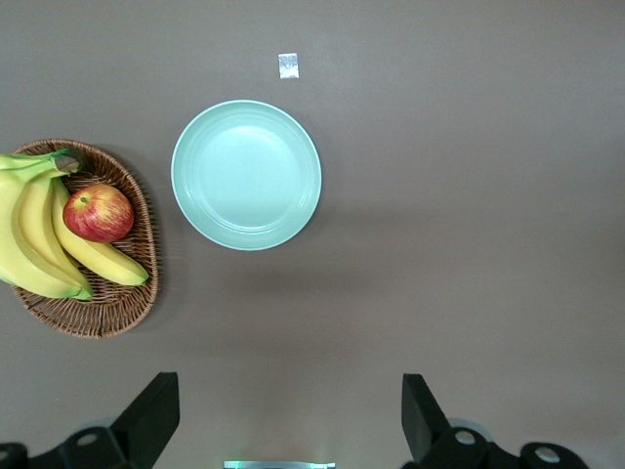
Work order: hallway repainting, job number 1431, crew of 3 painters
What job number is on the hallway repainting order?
1431
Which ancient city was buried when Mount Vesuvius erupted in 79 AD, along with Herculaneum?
Pompeii
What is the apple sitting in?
The basket, with the bananas
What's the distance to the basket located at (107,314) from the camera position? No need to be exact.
561 mm
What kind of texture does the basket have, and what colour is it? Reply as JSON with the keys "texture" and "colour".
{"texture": "woven", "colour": "brown"}
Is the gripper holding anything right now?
No, its dark fingers are open with nothing held between them.
